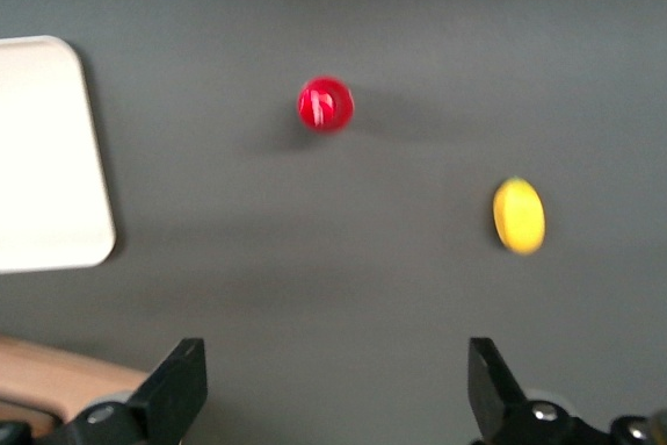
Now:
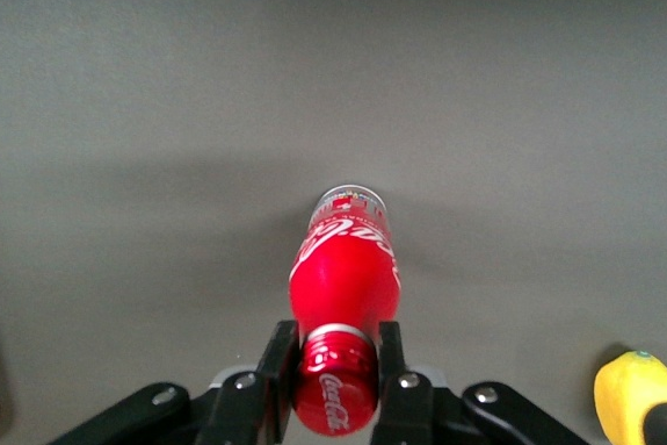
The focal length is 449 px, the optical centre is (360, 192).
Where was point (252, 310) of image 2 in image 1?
[268, 169]
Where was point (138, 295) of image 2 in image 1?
[197, 161]
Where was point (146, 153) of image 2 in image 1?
[203, 69]
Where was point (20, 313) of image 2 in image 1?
[124, 175]
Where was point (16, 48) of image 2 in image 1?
[127, 7]
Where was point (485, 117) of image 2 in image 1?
[407, 40]
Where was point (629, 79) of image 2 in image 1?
[494, 13]
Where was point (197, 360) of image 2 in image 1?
[234, 204]
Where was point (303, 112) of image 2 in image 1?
[296, 40]
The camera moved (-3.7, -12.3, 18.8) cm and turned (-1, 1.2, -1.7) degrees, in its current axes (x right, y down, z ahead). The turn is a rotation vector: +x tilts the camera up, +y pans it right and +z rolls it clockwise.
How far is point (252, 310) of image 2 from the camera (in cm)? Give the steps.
Match in image 1: (268, 169)
Lens distortion: small
Corrected for the turn = (268, 169) rotated by (1, -1.2, 1.7) degrees = (259, 158)
Disparity in y = 158 - 310 = -152 px
Pixels from centre = 158 - 192 = -34 px
Depth = (focal length × move down - pixels from centre × move ahead) / disparity = (449 × (-12.3) - (-34) × 18.8) / (-152) = (-5522.7 - (-639.2)) / (-152) = -4883.5 / (-152) = 32.1 cm
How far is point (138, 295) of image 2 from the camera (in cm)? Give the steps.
Match in image 1: (197, 161)
Lens distortion: small
Corrected for the turn = (197, 161) rotated by (1, -1.2, 1.7) degrees = (187, 148)
Disparity in y = 148 - 295 = -147 px
Pixels from centre = 148 - 192 = -44 px
Depth = (focal length × move down - pixels from centre × move ahead) / disparity = (449 × (-12.3) - (-44) × 18.8) / (-147) = (-5522.7 - (-827.2)) / (-147) = -4695.5 / (-147) = 31.9 cm
